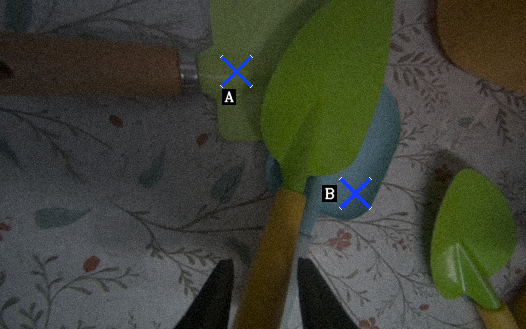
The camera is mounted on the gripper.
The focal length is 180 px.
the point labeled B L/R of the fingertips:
Right
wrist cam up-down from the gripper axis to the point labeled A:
3.3 inches up
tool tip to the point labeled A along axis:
2.0 inches
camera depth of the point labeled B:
4.7 inches
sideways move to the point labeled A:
0.6 inches left
